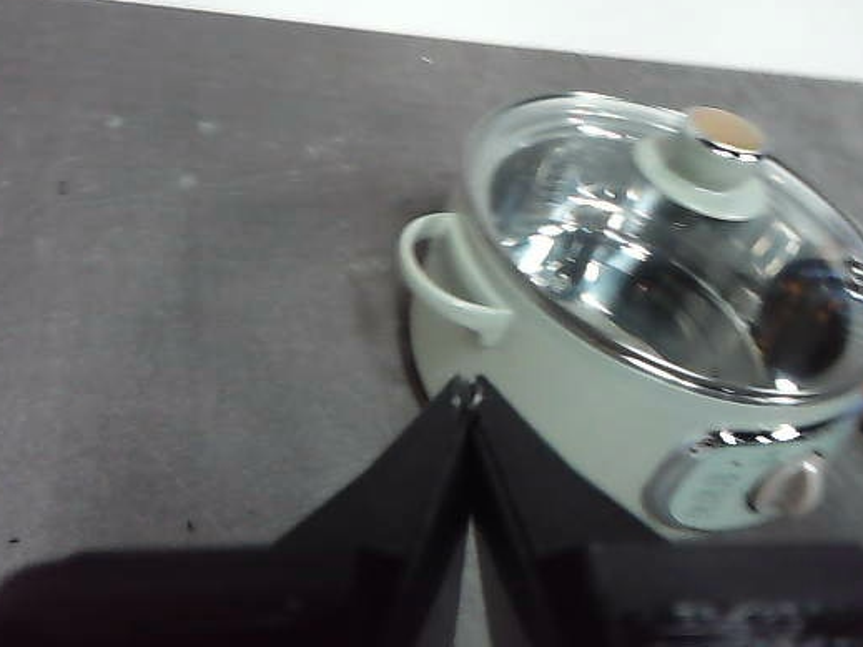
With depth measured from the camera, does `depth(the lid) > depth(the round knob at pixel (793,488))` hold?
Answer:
yes
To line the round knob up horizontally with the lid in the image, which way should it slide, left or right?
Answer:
left
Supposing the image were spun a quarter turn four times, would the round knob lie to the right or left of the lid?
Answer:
right
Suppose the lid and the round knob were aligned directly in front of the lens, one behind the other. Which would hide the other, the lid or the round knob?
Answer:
the round knob
